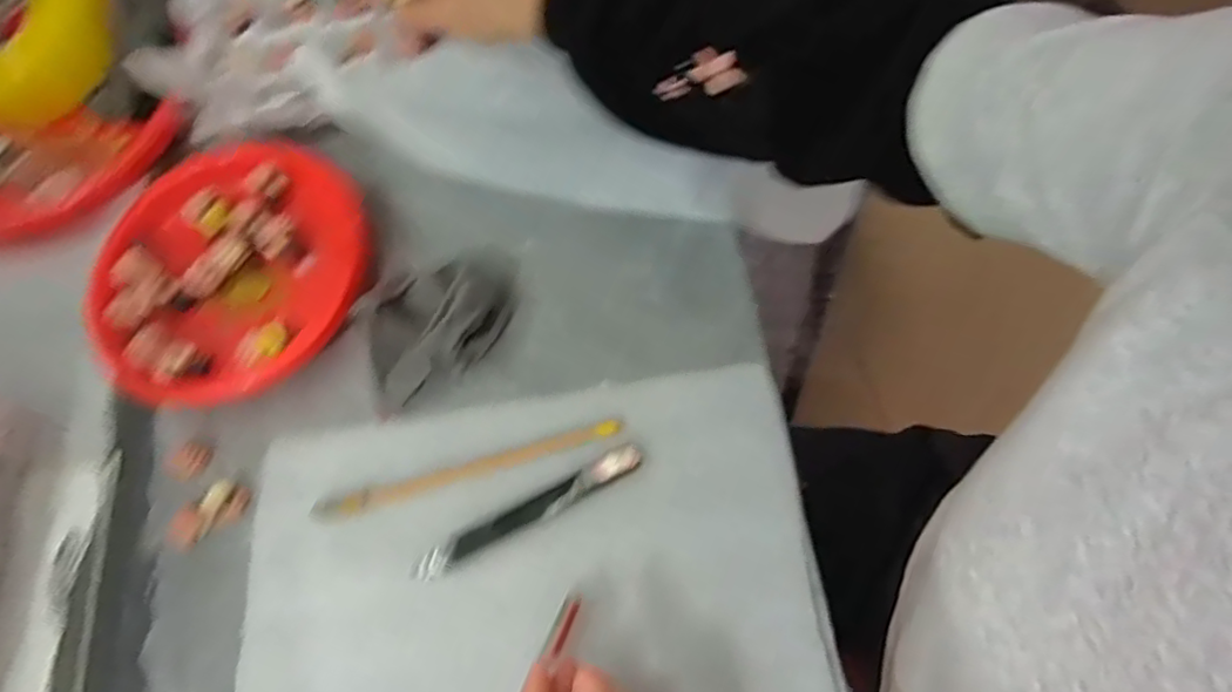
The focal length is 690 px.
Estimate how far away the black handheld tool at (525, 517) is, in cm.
39.1
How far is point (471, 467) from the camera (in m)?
0.400
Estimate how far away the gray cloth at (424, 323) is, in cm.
42.7
